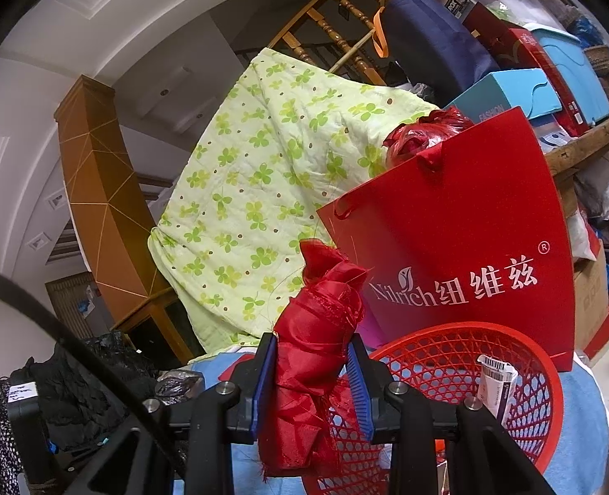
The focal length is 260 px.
1. distance from camera to the red cloth (centimeters)? Number only. If it isn't there, say "can't see it".
10.6
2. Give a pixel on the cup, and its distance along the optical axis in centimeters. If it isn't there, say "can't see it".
can't see it
